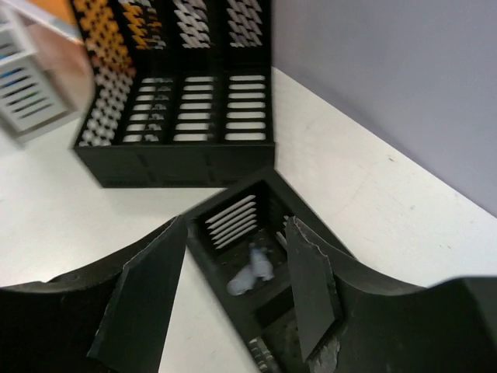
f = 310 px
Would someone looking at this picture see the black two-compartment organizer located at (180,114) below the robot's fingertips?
No
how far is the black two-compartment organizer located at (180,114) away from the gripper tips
Roughly 407 millimeters
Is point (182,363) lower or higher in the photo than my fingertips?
Lower
